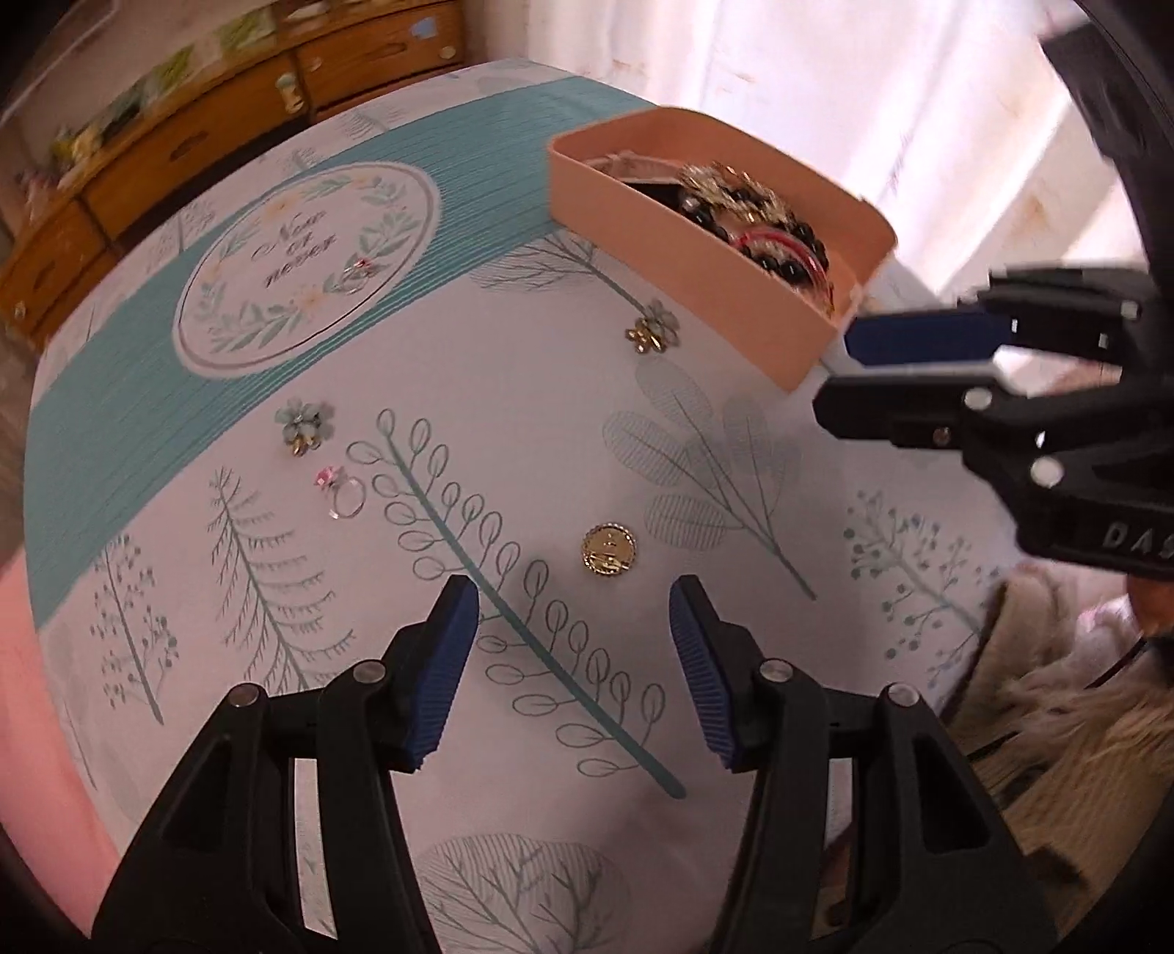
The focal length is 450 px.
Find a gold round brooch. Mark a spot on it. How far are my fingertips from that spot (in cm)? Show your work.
Where the fingertips would meet: pixel (574, 577), depth ≈ 13.1 cm
Gold round brooch: pixel (607, 551), depth ≈ 16.4 cm
Forward = object depth − fingertip depth = 16.4 − 13.1 = 3.3 cm
Right of the fingertips ≈ 1.2 cm
Down from the fingertips ≈ -0.1 cm
Distance = √(forward² + right² + down²) = √(3.3² + 1.2² + (-0.1)²) = 3.5 cm
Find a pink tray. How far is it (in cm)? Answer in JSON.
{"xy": [690, 265], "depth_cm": 18.8}
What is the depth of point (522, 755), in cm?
13.3
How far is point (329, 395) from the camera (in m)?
0.187
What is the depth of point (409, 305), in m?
0.209
